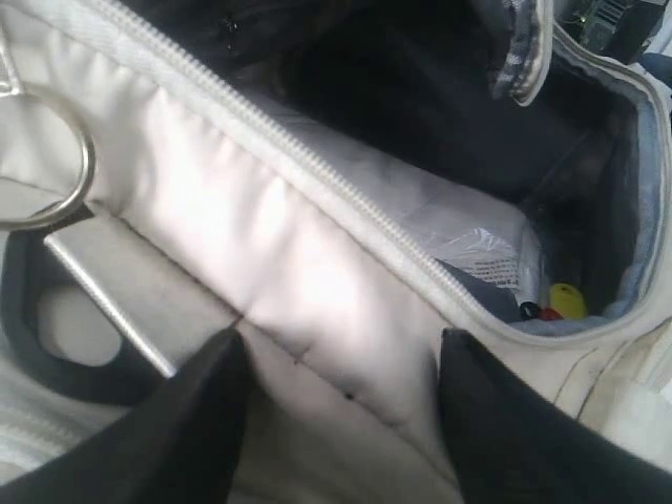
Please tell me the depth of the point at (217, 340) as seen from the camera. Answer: The camera is 107mm from the point at (217, 340).
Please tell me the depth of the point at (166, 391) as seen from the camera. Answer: The camera is 88mm from the point at (166, 391).
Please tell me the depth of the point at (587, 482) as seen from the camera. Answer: The camera is 63mm from the point at (587, 482).
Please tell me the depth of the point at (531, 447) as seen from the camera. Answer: The camera is 71mm from the point at (531, 447).
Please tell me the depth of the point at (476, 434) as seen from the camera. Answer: The camera is 92mm from the point at (476, 434).
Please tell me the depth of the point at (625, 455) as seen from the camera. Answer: The camera is 70mm from the point at (625, 455).
